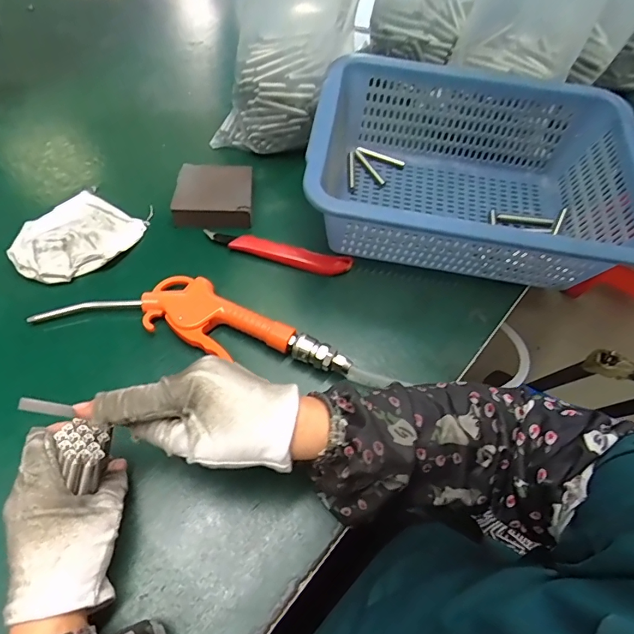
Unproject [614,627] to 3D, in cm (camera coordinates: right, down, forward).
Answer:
(11.1, 11.7, 16.8)

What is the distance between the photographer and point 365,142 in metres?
0.539

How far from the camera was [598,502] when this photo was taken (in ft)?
0.794

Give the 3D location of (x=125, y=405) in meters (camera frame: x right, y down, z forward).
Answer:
(-0.115, 0.053, 0.252)

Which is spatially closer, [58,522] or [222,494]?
[58,522]

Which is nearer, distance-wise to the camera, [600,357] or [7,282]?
[7,282]

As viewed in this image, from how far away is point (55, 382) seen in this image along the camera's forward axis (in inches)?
14.32

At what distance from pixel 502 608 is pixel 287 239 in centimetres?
48.4

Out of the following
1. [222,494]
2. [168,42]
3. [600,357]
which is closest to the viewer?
[222,494]

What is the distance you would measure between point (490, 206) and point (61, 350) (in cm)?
48.0

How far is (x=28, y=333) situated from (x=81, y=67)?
453 mm

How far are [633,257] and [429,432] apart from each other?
9.09 inches

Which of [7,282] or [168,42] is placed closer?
[7,282]

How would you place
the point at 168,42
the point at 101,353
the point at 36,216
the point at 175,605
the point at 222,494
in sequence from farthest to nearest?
the point at 168,42 → the point at 36,216 → the point at 101,353 → the point at 222,494 → the point at 175,605

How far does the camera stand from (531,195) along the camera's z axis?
0.548 metres

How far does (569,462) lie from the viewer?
10.49 inches

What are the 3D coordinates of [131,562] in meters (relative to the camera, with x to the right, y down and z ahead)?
(-0.130, 0.172, 0.291)

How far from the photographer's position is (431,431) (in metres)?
0.293

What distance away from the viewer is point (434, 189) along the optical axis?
53.0cm

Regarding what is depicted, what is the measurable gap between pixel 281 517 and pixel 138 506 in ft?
0.350

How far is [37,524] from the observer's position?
0.786 feet

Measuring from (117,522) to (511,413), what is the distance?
0.274 metres

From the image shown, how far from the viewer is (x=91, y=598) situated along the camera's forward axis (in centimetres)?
24.1
